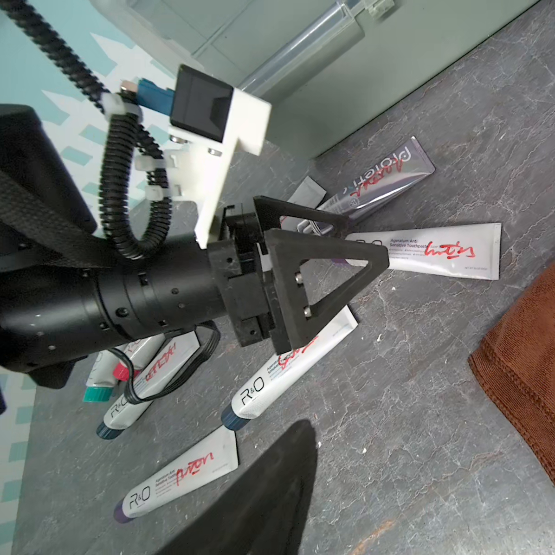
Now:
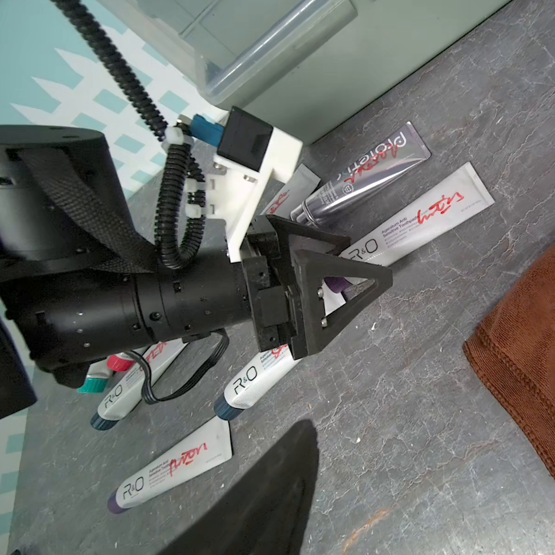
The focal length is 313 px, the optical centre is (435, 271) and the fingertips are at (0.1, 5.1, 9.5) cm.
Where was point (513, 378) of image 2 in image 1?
[517, 392]
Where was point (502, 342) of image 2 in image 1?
[507, 357]
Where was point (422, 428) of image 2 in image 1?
[427, 439]
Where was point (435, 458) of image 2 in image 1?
[441, 469]
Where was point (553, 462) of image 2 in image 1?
out of view
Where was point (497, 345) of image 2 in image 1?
[502, 359]
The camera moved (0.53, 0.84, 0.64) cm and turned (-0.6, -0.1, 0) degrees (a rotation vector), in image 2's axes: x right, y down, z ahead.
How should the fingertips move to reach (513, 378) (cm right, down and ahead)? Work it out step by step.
In image 1: (517, 392)
Lens distortion: small, but non-square pixels can throw off triangulation
Estimated depth ≈ 22.0 cm
Right of the camera ≈ 5.5 cm
Down from the camera ≈ 7.0 cm
Offset = (right, down, depth) - fingertips = (5.5, 7.0, 22.0) - (0.1, 5.1, 9.5) = (5.4, 1.9, 12.5) cm
If I closed now, would that point be between the fingertips? no
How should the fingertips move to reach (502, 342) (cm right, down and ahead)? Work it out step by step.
In image 1: (507, 357)
Lens distortion: small, but non-square pixels can throw off triangulation
Estimated depth ≈ 22.1 cm
Right of the camera ≈ 4.7 cm
Down from the camera ≈ 4.7 cm
Offset = (right, down, depth) - fingertips = (4.7, 4.7, 22.1) - (0.1, 5.1, 9.5) = (4.6, -0.4, 12.6) cm
If I closed now, would that point be between the fingertips? no
